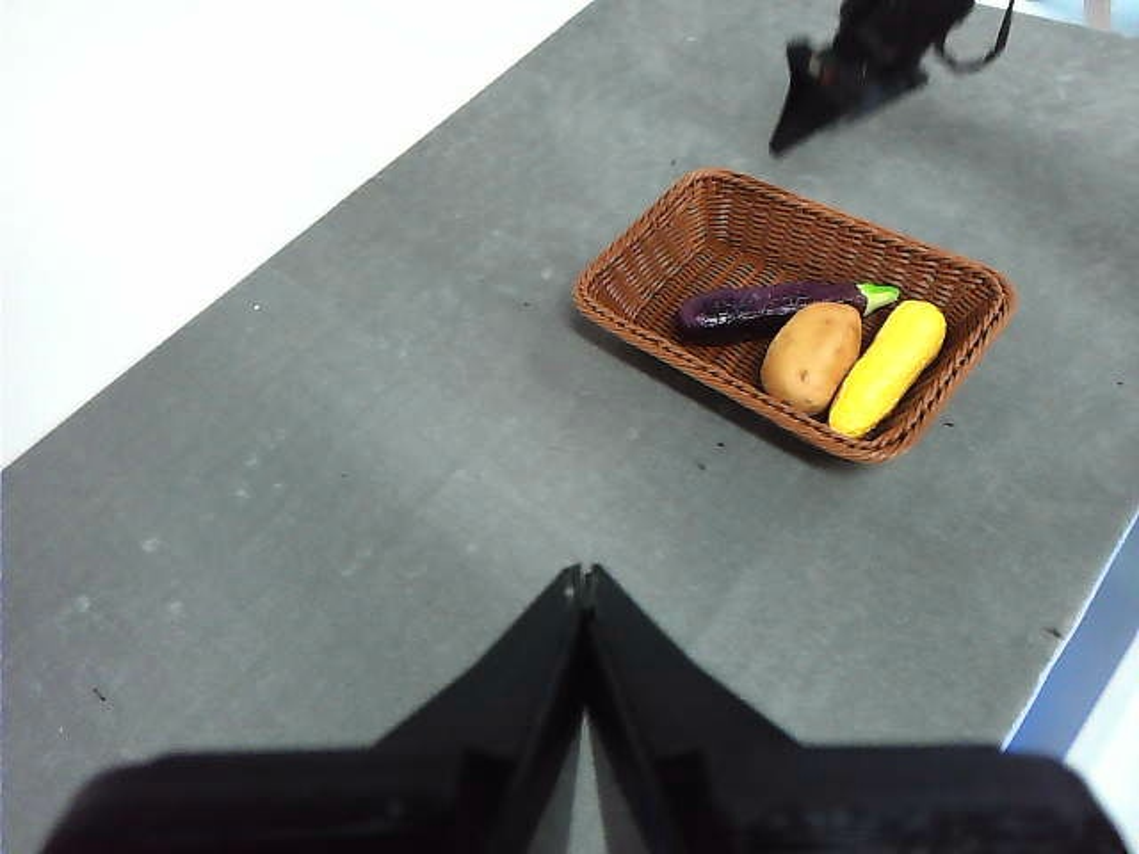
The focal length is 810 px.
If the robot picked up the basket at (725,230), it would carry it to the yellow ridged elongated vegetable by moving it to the right in the frame.
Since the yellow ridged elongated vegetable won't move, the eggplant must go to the right in the image to meet it.
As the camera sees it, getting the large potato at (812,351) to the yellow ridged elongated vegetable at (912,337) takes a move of 6.9 centimetres right, 1.0 centimetres up and 0.3 centimetres back.
